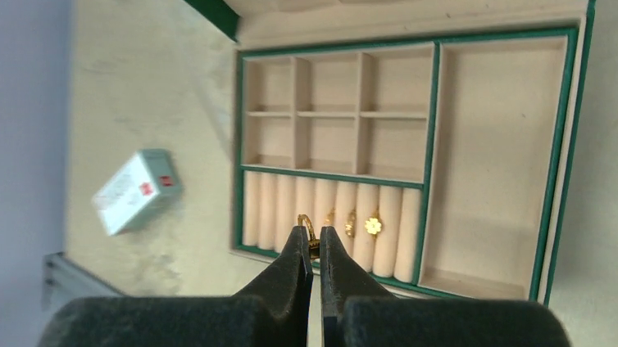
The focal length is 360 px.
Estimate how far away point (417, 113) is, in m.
0.217
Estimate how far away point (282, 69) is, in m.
0.273
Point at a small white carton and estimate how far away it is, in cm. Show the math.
Location: (137, 191)
Endpoints: (119, 170), (152, 209)
Apparent span = sqrt((152 - 119)**2 + (209 - 170)**2) = 51 px
True span ~ 5.7 cm
Depth = focal length * true span / apparent span = 360 * 5.7 / 51 = 40.2 cm
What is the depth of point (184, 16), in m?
0.373
